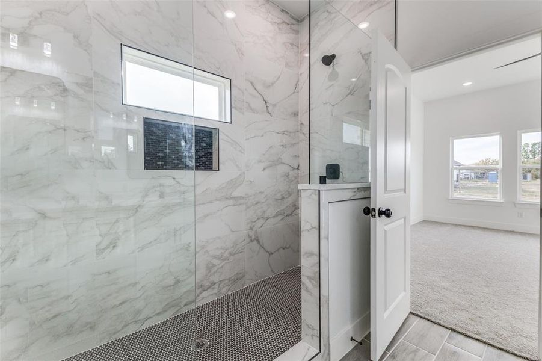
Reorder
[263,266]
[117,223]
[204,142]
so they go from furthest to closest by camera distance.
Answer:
[263,266]
[204,142]
[117,223]

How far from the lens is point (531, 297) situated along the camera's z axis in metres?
2.04

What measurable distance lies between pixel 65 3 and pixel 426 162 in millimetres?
6596

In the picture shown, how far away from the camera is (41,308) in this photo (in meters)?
1.34

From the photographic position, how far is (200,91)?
195cm

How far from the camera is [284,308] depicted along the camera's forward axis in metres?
1.87

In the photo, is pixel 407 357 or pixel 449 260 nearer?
pixel 407 357

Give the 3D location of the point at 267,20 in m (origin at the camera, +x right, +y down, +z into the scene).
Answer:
(-0.04, -1.70, 2.47)

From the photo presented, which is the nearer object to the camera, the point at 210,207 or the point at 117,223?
the point at 117,223

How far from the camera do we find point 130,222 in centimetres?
162

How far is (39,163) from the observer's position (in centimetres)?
133

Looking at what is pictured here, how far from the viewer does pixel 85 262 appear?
1.47 meters

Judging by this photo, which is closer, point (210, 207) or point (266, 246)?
point (210, 207)

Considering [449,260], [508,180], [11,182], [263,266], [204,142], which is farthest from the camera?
[508,180]

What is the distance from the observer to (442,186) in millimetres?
5398

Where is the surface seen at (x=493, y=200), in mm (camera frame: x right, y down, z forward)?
(4447, 403, 4652)

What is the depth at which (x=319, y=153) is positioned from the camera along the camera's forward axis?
223 centimetres

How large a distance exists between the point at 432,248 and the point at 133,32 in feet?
14.4

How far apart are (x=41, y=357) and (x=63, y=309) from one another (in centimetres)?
25

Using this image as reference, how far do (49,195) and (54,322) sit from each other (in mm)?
745

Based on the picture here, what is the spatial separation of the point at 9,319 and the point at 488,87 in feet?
23.0

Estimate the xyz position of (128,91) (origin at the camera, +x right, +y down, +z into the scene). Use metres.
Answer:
(-0.98, -0.61, 1.60)

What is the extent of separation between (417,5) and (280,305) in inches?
106
